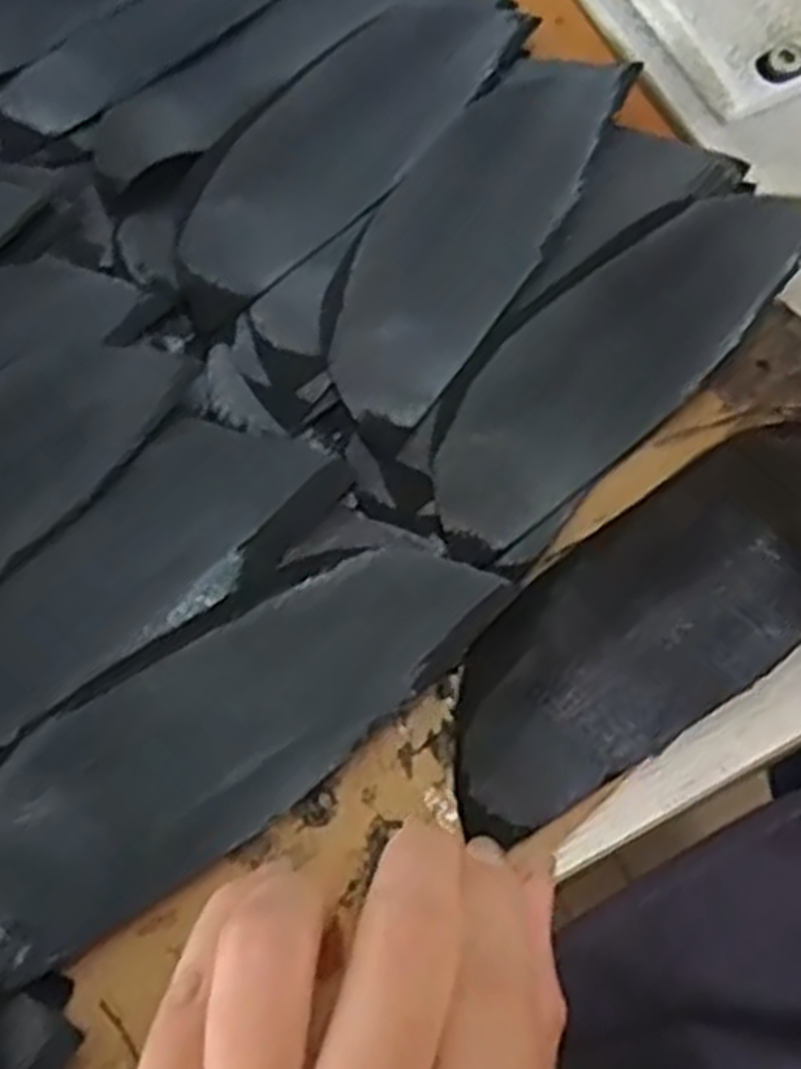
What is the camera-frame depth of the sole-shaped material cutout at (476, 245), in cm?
29.7
